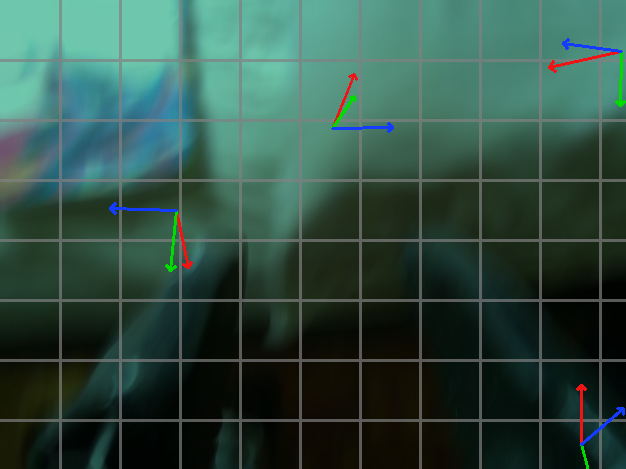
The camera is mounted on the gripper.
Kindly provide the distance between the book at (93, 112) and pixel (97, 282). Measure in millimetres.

125 mm

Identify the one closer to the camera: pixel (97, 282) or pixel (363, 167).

pixel (363, 167)

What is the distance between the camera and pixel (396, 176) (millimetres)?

185 mm

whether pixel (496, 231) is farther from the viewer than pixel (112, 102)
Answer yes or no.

no

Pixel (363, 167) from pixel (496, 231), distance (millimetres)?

96 mm

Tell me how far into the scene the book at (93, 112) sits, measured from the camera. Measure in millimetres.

273 mm

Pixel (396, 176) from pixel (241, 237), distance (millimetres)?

136 mm

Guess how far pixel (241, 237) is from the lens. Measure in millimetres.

282 mm

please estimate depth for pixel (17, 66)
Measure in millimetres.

284 mm

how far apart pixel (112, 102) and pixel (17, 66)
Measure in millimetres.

78 mm

